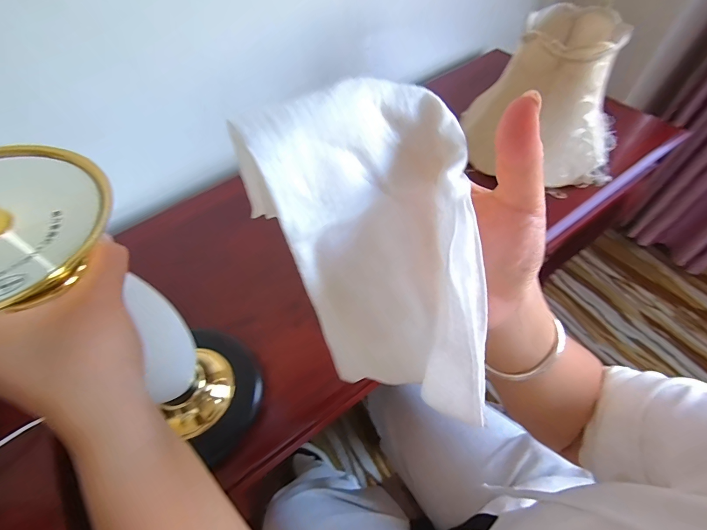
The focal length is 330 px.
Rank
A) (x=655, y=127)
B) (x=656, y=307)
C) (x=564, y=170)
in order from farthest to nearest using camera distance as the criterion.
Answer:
(x=656, y=307)
(x=655, y=127)
(x=564, y=170)

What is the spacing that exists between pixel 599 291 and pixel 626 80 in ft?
2.397

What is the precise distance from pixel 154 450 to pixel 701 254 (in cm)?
185.1

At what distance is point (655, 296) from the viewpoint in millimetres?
1258

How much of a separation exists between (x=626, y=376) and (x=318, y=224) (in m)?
0.315

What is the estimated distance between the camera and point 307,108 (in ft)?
0.430

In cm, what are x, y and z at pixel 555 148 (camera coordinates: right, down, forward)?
(34.9, -20.1, 57.4)

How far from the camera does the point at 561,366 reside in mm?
293

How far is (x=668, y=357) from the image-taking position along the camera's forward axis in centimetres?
113.0

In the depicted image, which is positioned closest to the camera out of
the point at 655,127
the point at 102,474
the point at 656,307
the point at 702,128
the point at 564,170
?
the point at 102,474

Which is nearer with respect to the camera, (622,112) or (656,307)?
(622,112)

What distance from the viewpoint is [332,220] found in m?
0.146

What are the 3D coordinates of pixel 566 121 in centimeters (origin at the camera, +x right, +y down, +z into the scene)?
(35.1, -23.8, 54.8)

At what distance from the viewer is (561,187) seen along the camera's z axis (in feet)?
1.982

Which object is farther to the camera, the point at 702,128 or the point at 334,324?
the point at 702,128

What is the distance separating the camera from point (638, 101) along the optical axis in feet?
3.613

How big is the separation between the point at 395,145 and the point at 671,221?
5.402 feet

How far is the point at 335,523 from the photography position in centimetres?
52.2

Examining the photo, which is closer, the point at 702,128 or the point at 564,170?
the point at 564,170

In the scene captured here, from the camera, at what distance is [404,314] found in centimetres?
19.4

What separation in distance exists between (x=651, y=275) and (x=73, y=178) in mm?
1731

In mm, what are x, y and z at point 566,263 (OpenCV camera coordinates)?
(877, -5, 1366)

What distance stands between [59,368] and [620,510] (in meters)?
0.331
